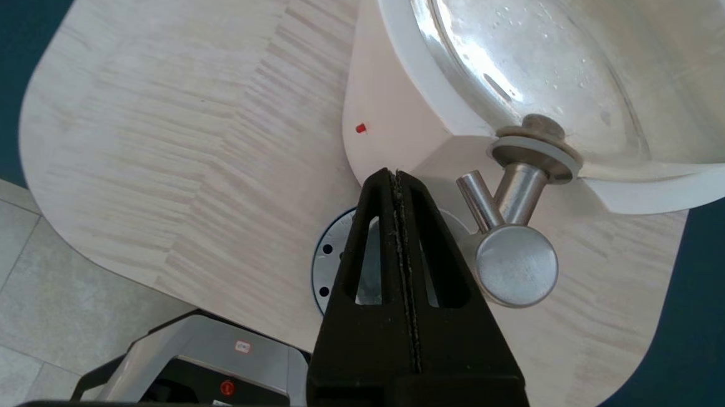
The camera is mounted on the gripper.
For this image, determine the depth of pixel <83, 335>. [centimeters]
104.8 cm
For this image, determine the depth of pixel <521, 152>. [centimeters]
15.0 cm
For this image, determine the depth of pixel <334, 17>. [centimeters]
40.9 cm
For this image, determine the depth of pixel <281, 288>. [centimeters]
37.2 cm
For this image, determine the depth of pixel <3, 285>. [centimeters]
104.6 cm
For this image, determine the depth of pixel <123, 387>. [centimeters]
80.5 cm
